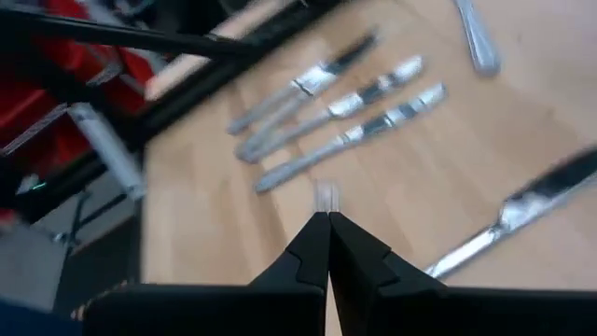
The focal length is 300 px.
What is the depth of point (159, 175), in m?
0.448
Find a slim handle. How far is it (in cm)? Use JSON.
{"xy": [483, 51], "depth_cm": 27.9}
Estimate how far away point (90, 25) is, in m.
0.361
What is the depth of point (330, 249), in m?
0.083
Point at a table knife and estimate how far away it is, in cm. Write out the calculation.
Position in the image: (353, 103)
Edge pixels: (251, 161), (422, 63)
Size in the image = sqrt((422 - 251)^2 + (161 - 63)^2) = 197 px
Real size: about 21.7 cm
Depth = focal length * real size / size in the image = 300 * 21.7 / 197 = 33.0 cm
